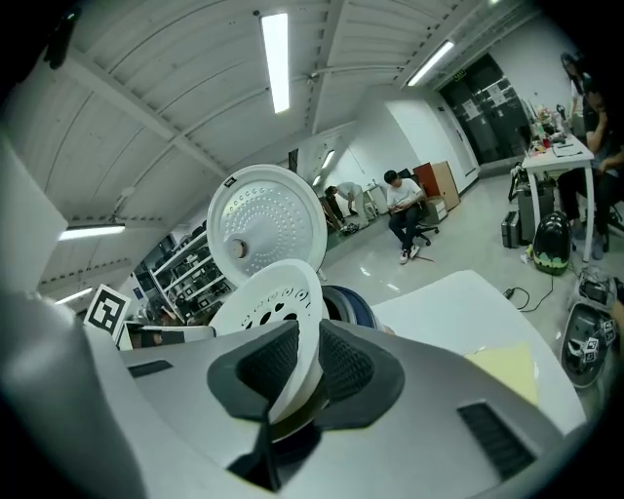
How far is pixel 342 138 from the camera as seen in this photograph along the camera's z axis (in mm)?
3509

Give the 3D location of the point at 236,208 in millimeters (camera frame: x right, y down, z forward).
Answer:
(-155, -81, 290)

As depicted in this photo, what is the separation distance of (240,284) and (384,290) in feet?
5.248

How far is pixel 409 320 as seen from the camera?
30.0 cm

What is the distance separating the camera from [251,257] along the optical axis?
30.7 cm

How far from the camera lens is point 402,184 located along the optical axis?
1.748m

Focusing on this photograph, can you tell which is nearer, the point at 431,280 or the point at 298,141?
the point at 431,280

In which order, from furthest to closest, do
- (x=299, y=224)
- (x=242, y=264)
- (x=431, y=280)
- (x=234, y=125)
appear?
(x=234, y=125) → (x=431, y=280) → (x=242, y=264) → (x=299, y=224)

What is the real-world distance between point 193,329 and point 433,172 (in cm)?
319.3

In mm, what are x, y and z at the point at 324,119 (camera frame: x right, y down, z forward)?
(305, -2680, 2548)

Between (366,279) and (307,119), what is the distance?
3.108m

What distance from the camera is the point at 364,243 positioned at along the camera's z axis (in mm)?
3142

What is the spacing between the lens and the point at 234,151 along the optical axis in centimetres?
227.5

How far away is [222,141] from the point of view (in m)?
1.868

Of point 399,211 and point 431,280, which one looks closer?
point 431,280

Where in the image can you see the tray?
[275, 291]

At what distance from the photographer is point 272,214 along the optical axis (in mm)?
280

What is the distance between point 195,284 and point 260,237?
10.795 ft
